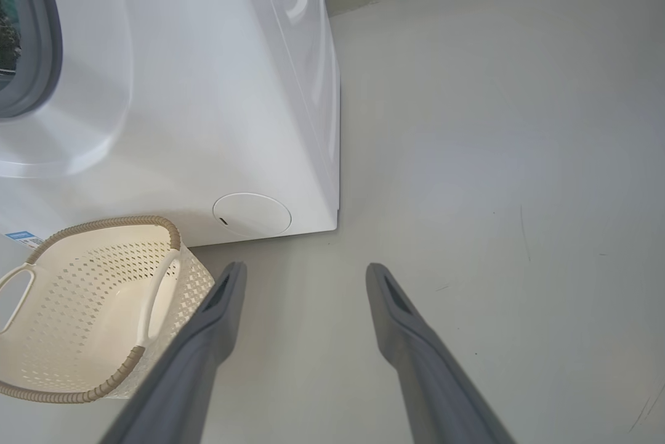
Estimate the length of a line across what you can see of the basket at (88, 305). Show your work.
Real span ≈ 25.7 cm
Endpoints: (19, 398), (156, 216)
Apparent span = √((156 - 19)² + (398 - 216)²) = 228 px
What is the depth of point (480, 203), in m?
0.40
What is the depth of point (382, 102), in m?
0.58
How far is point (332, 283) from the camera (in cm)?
41.1
